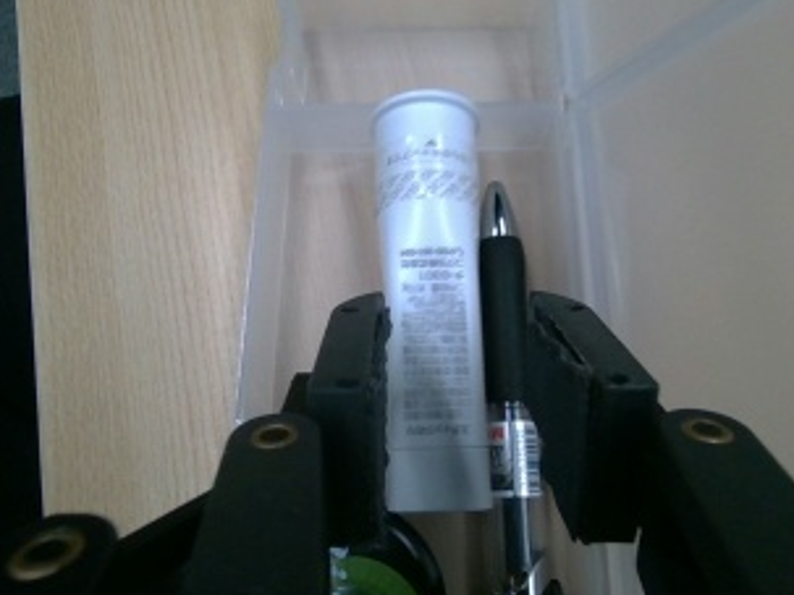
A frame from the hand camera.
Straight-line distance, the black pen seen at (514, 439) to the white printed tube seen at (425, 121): 70 mm.
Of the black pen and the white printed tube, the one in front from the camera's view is the black pen.
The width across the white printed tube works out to 15 mm.
